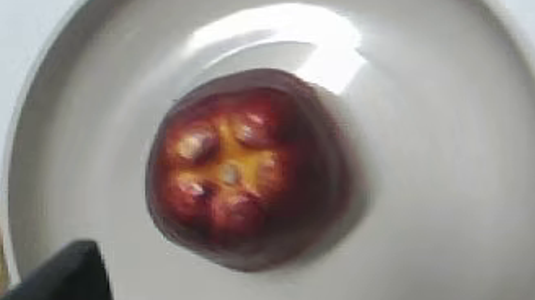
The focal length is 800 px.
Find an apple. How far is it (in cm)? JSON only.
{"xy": [248, 180], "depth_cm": 27.5}
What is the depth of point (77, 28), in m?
0.312
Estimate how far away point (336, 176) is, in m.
0.299
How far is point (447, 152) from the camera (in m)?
0.306
